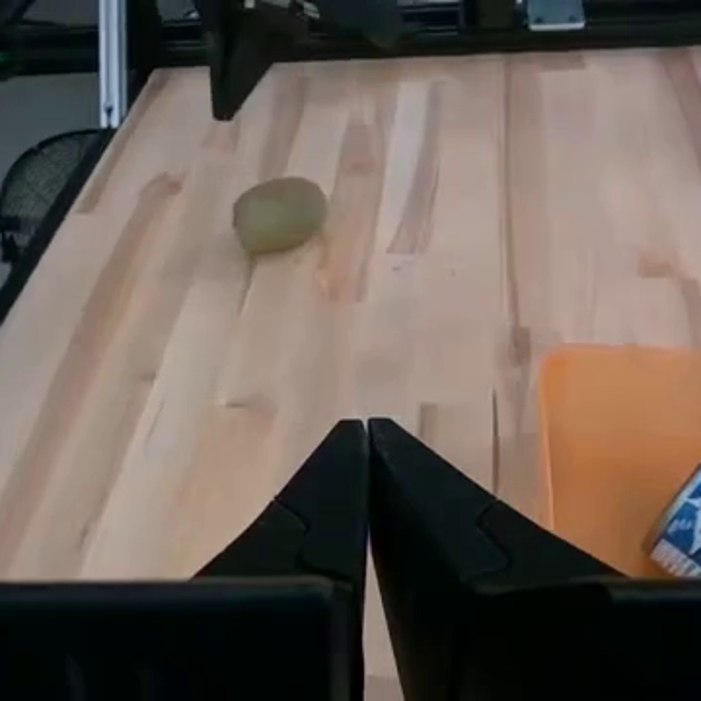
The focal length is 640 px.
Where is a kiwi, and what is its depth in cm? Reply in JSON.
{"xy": [283, 205], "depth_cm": 46.8}
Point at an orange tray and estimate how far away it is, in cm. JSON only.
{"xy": [641, 405], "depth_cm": 33.9}
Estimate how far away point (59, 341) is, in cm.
46.1
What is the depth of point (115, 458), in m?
0.393
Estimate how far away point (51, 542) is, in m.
0.364
